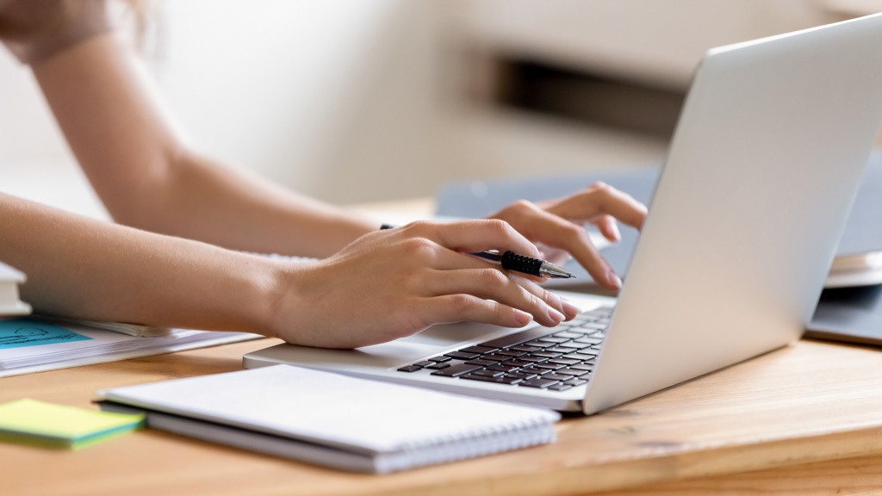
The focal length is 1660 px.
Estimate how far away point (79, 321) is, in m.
1.048
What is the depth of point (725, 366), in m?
0.999
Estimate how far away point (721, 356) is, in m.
0.985
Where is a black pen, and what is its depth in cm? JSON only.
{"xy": [518, 261], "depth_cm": 98.1}
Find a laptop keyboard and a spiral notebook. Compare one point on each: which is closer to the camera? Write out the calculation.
Laptop keyboard: pixel (528, 356), depth: about 95.9 cm
Spiral notebook: pixel (334, 418), depth: about 82.7 cm
Compare the depths: 82.7 < 95.9
Answer: spiral notebook
